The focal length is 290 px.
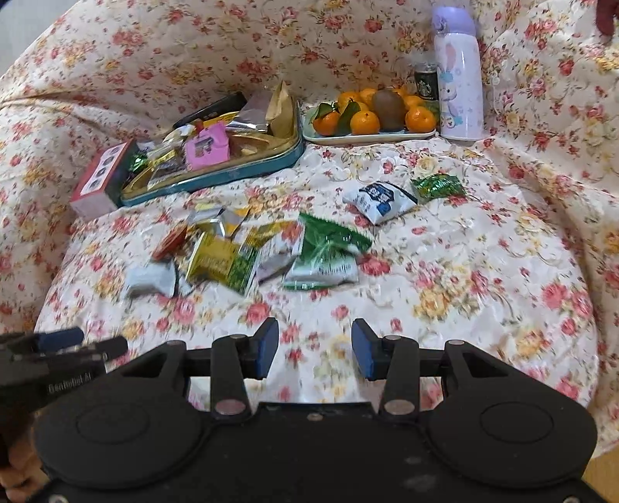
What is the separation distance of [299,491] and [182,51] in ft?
1.694

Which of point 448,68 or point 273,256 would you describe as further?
point 448,68

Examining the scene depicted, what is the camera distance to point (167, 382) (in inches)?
2.45

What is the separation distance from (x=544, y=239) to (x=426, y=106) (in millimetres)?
256

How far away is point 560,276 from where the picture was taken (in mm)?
190

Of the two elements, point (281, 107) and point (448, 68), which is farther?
point (281, 107)

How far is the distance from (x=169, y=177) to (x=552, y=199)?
485 mm

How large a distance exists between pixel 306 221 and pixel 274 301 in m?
0.074

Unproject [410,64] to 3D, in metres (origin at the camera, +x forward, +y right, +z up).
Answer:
(0.371, 0.148, 0.303)

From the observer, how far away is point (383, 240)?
0.867ft

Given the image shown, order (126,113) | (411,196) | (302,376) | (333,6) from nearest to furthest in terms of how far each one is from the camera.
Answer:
(302,376)
(411,196)
(333,6)
(126,113)

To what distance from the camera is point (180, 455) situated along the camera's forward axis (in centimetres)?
3.8

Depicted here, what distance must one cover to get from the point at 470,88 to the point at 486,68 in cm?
6.9

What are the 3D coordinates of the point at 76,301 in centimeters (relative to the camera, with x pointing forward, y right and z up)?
(28.9, -33.1, -6.6)

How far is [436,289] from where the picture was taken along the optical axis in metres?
0.223

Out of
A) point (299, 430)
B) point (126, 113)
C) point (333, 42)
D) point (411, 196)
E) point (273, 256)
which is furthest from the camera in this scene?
point (126, 113)

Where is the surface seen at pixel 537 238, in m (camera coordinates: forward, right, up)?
(0.224, 0.216, 0.016)

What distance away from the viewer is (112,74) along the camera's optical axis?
1.092 ft

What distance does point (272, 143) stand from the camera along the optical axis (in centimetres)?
35.1

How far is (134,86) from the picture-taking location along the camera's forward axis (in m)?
0.379

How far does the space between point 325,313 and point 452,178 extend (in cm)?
20.3

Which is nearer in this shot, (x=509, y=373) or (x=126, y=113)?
(x=509, y=373)

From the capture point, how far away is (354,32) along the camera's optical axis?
1.089 ft
